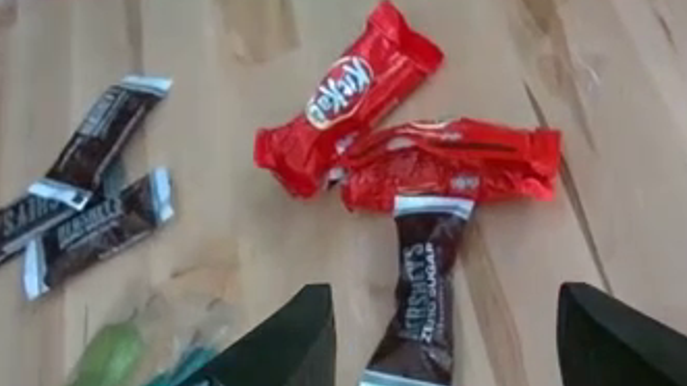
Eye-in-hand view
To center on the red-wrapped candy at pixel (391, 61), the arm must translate left.
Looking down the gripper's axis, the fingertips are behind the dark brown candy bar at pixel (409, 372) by 92 mm.
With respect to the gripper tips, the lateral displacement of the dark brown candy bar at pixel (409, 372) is 7 mm left.
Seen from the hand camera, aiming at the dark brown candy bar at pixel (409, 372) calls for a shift down.
